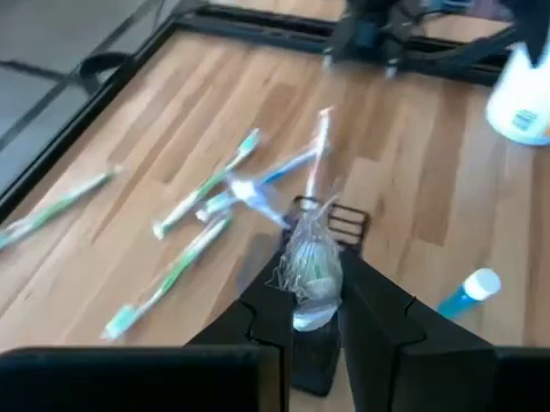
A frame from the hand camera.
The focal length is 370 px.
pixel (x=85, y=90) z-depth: 62.8 cm
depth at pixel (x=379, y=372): 6.6 cm
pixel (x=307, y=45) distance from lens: 66.0 cm
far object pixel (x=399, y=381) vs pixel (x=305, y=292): pixel (x=305, y=292)
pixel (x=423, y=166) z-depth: 51.2 cm
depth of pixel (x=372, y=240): 45.2 cm
